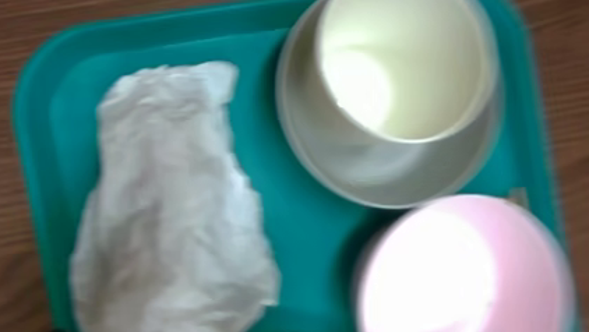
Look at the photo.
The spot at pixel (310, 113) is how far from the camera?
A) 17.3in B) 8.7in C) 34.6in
B
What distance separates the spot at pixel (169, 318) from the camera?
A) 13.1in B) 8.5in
B
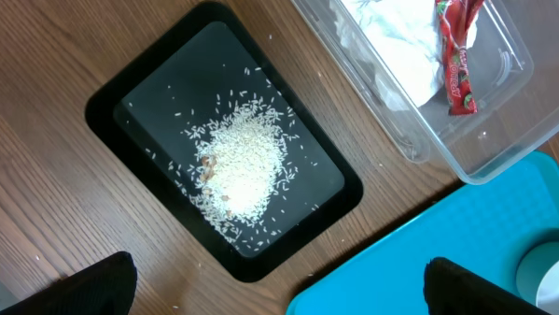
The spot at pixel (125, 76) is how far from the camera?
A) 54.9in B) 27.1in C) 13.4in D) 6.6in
C
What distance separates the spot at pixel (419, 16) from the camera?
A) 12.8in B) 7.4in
A
